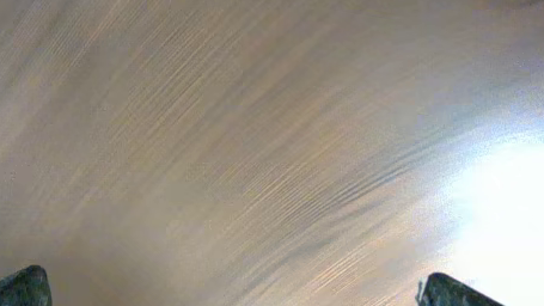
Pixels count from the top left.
How far is the spot at pixel (x=4, y=121) from where the picture was taken in cm? Reply in plain English.
The estimated depth of the spot at pixel (x=4, y=121) from the camera is 36.4 centimeters.
How far would I have to move to get from the spot at pixel (x=101, y=248) to the spot at pixel (x=16, y=251) in a straight line in cm? Reply in plain English.
The spot at pixel (x=101, y=248) and the spot at pixel (x=16, y=251) are 9.8 centimeters apart.
need distance the spot at pixel (x=4, y=121) to the spot at pixel (x=474, y=227)
In cm, please. Reply in plain English.
The real-world distance between the spot at pixel (x=4, y=121) and the spot at pixel (x=474, y=227) is approximately 44.6 centimeters.
